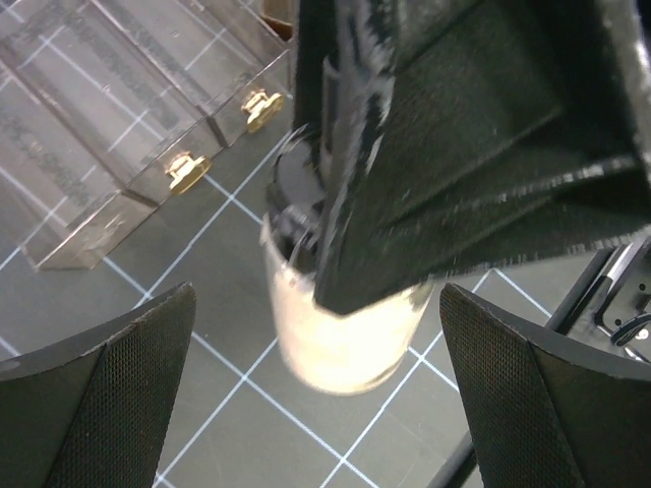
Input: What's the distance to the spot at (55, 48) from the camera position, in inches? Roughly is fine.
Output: approx. 14 in
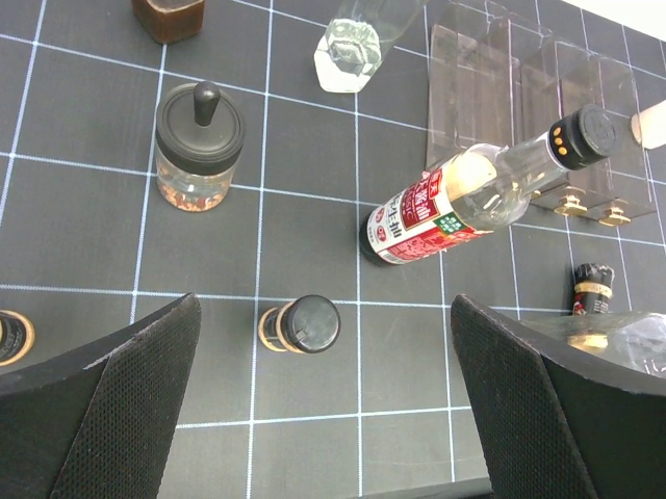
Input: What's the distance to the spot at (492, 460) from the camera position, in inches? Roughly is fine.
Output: approx. 4 in
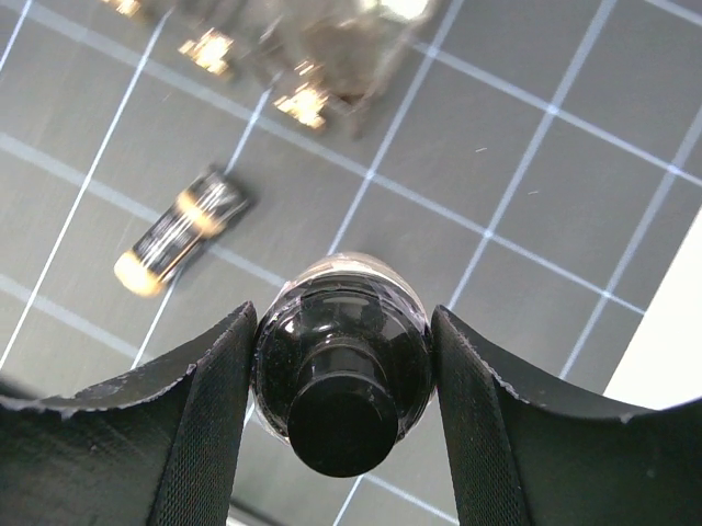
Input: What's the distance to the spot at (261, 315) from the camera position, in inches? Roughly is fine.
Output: approx. 14 in
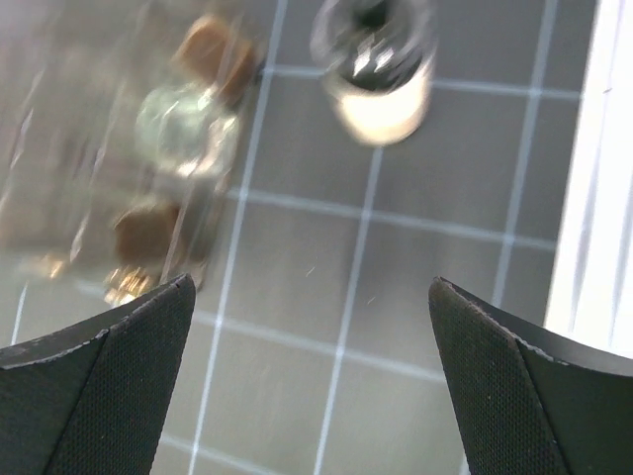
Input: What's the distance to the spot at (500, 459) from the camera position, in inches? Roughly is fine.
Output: approx. 4 in
